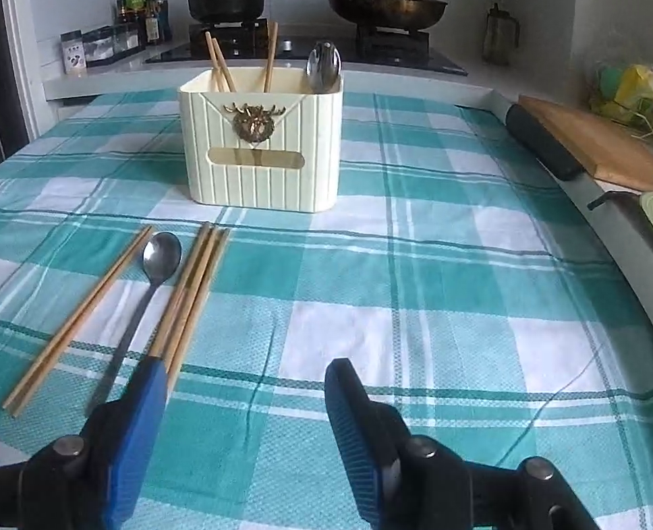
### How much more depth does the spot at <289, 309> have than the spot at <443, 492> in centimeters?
About 24.4 cm.

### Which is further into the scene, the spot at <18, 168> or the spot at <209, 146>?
The spot at <18, 168> is farther.

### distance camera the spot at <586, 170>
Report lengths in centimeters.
It's roughly 43.4 cm from the lens.

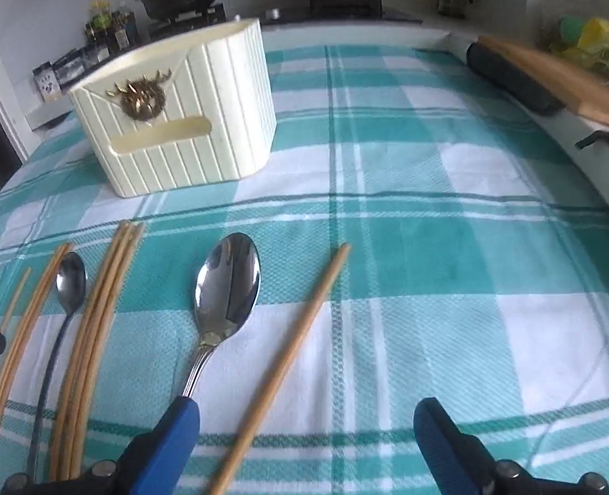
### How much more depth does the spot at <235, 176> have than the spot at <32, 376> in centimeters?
About 11.3 cm.

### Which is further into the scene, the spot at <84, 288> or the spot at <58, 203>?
The spot at <58, 203> is farther.

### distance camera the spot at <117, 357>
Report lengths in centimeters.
It's roughly 17.5 cm from the lens.

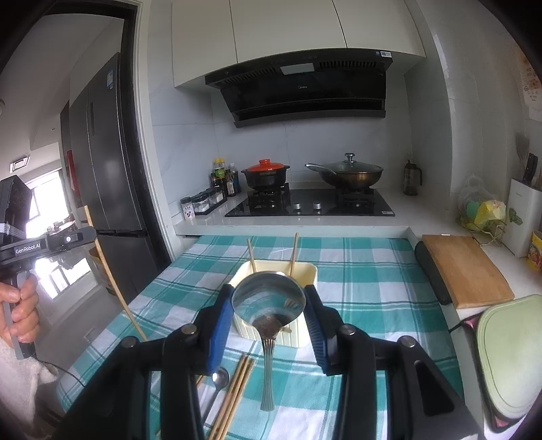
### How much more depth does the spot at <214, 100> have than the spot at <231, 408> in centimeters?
About 91.6 cm.

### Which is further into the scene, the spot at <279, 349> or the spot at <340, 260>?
The spot at <340, 260> is farther.

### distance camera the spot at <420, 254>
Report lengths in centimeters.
It's roughly 49.9 cm from the lens.

